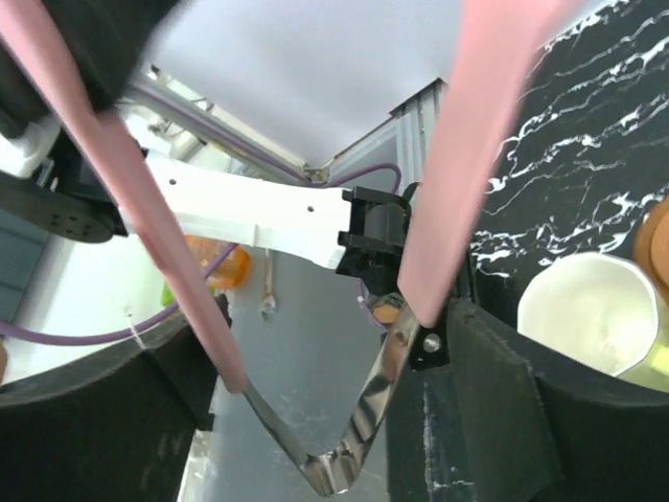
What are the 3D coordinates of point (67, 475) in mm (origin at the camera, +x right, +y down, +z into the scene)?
(-39, 33, 68)

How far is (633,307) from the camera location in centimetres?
25.1

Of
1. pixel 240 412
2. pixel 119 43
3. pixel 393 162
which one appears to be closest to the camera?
pixel 119 43

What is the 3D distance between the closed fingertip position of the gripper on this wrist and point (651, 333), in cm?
19.4

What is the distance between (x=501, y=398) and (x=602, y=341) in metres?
0.21

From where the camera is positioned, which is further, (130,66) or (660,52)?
(660,52)

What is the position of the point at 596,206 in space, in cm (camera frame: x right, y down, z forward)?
(23.9, -4.1, 40.0)

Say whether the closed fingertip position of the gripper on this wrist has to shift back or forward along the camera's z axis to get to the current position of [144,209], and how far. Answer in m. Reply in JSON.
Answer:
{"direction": "back", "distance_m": 0.066}

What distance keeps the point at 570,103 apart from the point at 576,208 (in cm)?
12.8

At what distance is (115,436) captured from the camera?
0.265 feet

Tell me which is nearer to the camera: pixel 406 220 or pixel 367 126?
pixel 406 220

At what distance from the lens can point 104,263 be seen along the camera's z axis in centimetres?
218.1

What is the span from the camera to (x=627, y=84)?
42.4 centimetres

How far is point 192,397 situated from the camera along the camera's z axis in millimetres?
119

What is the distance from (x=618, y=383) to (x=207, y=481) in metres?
0.75

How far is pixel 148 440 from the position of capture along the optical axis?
0.308 feet

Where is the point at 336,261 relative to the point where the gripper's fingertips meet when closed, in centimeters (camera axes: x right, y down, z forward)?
(0.2, -0.9, 27.2)

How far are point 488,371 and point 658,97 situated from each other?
0.42m

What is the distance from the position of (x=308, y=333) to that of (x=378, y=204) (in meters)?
0.29

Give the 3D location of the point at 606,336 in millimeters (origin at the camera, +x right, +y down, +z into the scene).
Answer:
(161, 50, 258)

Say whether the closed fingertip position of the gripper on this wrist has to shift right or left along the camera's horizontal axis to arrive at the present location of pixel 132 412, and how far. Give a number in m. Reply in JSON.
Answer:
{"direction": "left", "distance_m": 0.038}

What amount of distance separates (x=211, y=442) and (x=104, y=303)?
1.63 m

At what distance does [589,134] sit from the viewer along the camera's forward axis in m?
0.43

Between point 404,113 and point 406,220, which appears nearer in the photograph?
point 406,220

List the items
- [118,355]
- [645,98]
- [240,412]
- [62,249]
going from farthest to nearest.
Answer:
[62,249], [240,412], [645,98], [118,355]

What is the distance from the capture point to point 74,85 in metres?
0.07

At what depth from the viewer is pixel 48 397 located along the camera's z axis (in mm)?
69
